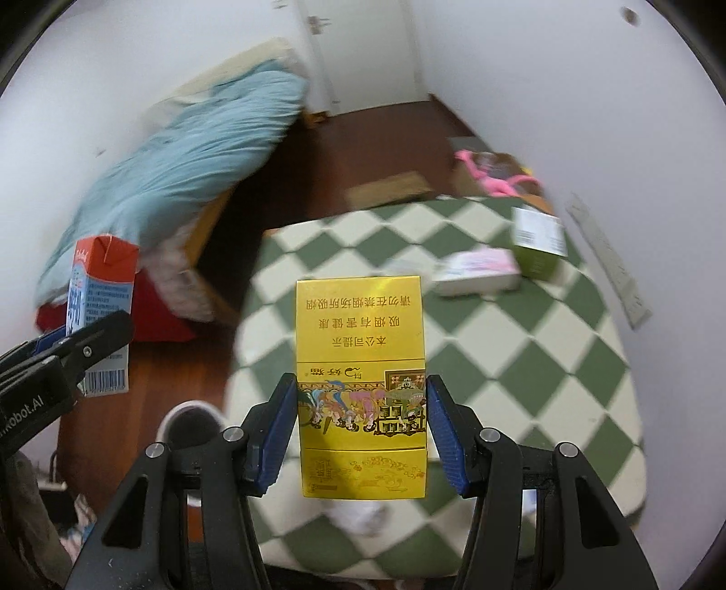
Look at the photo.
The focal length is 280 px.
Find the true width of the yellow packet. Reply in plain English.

It's about 5.2 cm across.

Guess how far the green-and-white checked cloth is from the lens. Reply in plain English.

28.5 cm or so.

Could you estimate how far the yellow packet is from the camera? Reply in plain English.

11.3 cm, roughly.

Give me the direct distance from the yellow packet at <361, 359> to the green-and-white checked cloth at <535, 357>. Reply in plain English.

Around 27.2 cm.

